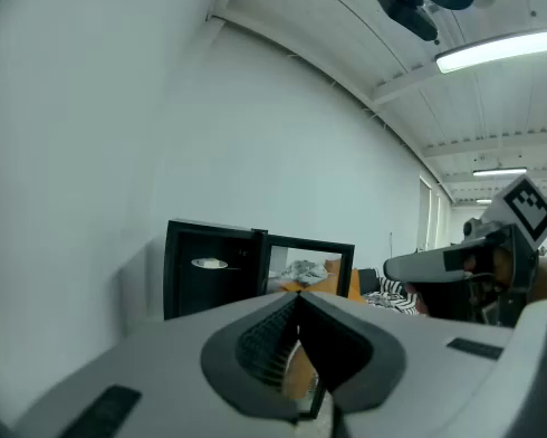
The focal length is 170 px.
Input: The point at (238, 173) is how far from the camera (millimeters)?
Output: 1204 mm
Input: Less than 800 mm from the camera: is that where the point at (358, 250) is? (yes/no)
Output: no
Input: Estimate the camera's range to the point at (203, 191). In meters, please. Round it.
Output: 1.11 m
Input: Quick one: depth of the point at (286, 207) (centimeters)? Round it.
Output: 137 cm
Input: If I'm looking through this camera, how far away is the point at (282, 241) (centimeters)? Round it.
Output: 66 cm
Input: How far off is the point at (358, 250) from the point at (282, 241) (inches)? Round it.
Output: 56 in
